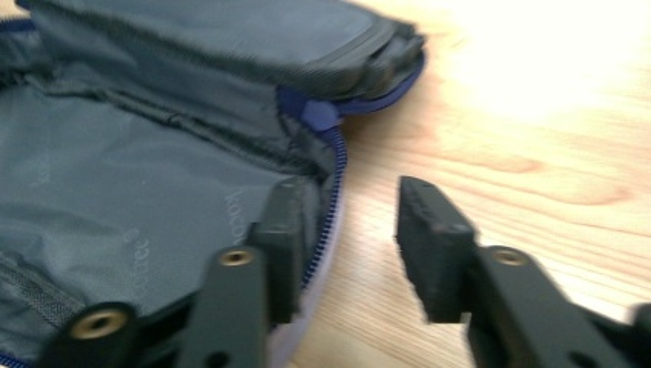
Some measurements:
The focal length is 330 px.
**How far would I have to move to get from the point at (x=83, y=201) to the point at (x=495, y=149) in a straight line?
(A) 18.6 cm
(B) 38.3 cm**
(A)

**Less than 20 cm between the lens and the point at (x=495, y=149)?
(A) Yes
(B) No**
(A)

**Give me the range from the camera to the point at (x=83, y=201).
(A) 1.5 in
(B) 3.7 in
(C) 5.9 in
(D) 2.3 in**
(C)

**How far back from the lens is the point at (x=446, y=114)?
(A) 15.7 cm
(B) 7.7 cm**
(A)

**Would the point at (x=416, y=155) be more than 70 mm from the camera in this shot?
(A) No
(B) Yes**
(B)

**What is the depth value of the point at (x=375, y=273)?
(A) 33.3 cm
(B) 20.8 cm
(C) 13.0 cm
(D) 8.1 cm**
(C)

